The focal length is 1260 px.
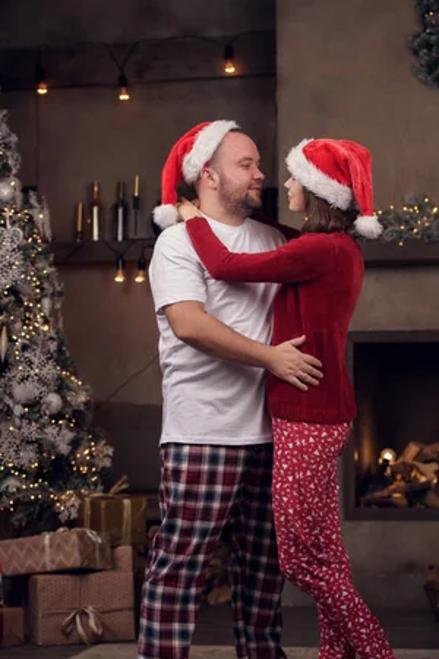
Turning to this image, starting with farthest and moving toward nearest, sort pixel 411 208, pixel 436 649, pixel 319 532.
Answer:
pixel 411 208, pixel 436 649, pixel 319 532

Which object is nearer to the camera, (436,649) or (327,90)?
(436,649)

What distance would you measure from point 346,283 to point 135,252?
139 inches

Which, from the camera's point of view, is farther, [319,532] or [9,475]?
[9,475]

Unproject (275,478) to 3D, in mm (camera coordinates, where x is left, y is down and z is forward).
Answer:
(-154, 405, 3445)

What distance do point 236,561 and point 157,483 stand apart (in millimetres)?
3205

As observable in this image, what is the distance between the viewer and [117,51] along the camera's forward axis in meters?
7.04

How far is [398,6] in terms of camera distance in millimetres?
5849

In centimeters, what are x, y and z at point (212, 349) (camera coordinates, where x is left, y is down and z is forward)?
(2, 5, 344)

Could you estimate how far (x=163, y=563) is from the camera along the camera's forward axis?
11.6 ft

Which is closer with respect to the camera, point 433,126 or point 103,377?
point 433,126

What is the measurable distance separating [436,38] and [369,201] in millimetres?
2492

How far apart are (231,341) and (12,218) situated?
2374 millimetres

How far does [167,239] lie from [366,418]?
270 centimetres

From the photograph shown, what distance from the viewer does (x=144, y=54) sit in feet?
23.0

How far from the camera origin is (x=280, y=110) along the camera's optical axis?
5944 millimetres

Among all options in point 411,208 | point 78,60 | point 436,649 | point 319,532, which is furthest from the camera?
point 78,60

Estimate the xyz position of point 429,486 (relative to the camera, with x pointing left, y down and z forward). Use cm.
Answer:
(-98, 73, 589)

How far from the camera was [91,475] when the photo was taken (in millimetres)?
5635

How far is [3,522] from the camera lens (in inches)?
217

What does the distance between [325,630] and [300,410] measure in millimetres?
624

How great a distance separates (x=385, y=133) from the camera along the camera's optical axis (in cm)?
582

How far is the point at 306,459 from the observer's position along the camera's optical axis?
3.40 meters
